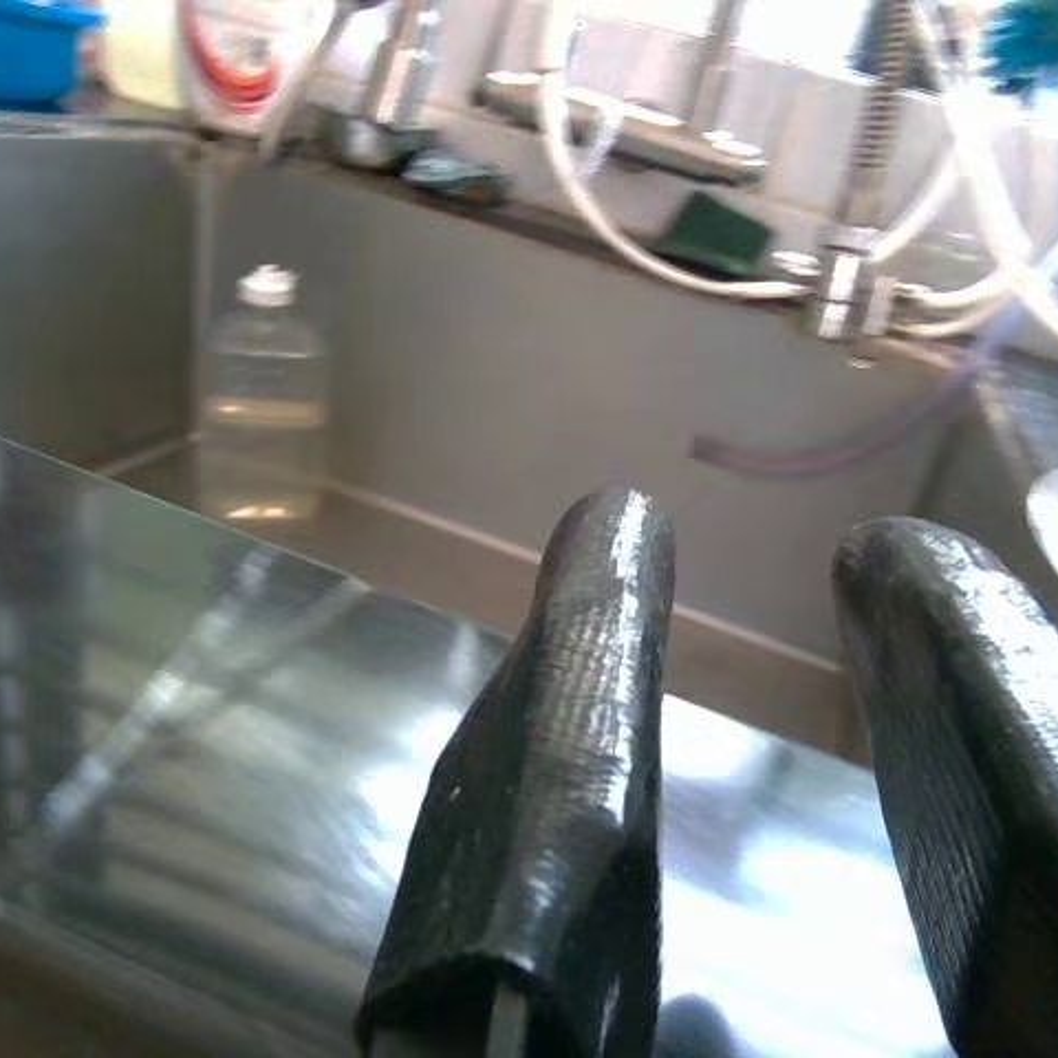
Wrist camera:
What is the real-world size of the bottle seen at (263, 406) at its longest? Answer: About 16.4 cm.
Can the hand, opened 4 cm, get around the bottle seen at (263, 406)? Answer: Nope
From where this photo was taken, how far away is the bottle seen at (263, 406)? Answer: Somewhere near 56.2 cm.
